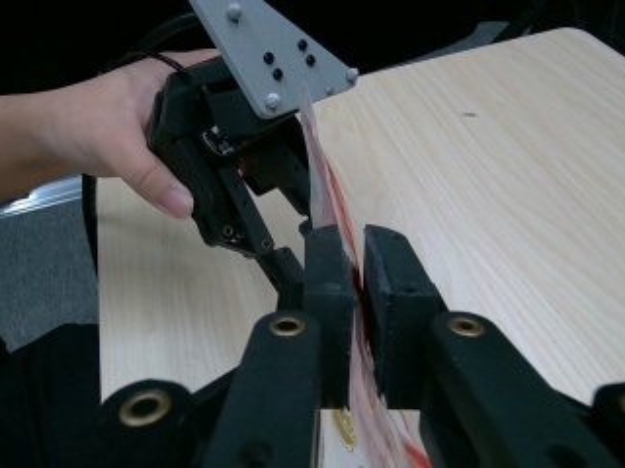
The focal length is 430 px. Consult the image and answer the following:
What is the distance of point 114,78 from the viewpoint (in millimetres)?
230

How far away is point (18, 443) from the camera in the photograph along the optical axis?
32.3 centimetres

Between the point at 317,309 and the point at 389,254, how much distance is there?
2.4 cm

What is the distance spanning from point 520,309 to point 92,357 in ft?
1.182

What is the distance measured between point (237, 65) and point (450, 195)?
0.259 metres

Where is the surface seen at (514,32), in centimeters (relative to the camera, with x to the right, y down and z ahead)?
(63.8, -63.8, 132.6)

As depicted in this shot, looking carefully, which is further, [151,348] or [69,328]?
[69,328]

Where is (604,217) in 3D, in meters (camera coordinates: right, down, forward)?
(0.239, -0.014, 0.344)

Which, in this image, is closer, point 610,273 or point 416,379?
point 416,379

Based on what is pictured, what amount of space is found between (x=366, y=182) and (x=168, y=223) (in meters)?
0.178

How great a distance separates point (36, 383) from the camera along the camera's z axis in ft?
1.187

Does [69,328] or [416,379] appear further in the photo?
[69,328]

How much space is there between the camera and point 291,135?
238mm

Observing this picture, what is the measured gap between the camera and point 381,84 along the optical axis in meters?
0.472

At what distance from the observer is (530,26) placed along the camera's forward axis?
1.308m

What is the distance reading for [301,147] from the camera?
24.3cm

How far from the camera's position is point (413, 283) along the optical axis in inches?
3.24
